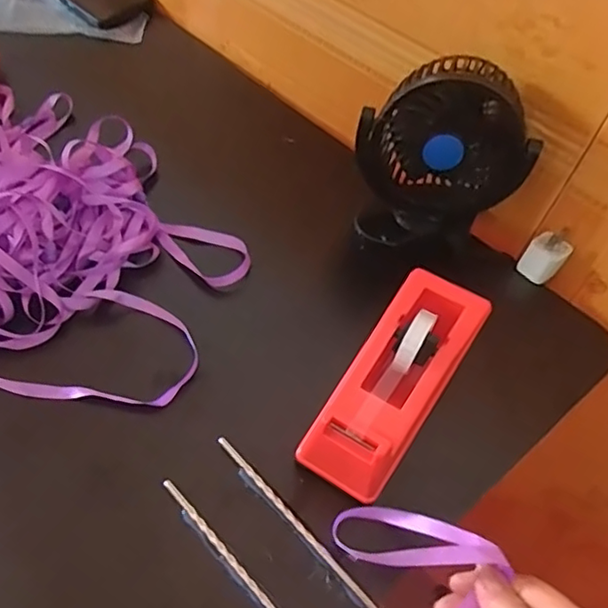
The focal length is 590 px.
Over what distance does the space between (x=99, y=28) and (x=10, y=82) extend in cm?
12.5

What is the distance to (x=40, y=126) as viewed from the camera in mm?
588

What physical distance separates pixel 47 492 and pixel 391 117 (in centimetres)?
37.1

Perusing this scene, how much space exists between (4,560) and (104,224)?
10.83 inches

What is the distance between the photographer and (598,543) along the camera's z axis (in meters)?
0.701

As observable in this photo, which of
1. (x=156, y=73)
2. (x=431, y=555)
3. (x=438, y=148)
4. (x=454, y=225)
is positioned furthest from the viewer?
(x=156, y=73)

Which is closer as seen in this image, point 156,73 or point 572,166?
point 572,166

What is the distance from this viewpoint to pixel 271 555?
360 millimetres

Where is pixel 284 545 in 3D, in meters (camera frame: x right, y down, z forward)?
(-0.014, 0.157, 0.366)

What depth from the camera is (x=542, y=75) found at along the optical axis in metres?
0.474

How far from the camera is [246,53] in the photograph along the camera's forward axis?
27.26 inches

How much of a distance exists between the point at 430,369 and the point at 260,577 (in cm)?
17.0

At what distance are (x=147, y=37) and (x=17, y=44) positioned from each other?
0.146 metres

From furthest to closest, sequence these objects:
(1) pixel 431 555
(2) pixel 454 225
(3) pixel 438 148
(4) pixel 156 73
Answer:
(4) pixel 156 73, (2) pixel 454 225, (3) pixel 438 148, (1) pixel 431 555

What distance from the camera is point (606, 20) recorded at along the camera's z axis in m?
0.430

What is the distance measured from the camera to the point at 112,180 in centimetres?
50.9

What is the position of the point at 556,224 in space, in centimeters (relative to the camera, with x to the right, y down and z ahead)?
(19.7, -5.9, 52.2)

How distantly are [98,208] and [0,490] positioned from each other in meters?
0.243

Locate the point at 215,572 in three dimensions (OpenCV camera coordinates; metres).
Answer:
(-0.057, 0.172, 0.354)

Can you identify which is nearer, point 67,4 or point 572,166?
point 572,166

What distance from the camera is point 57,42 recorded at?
686mm

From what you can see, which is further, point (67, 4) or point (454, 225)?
point (67, 4)

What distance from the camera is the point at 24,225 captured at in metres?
0.441
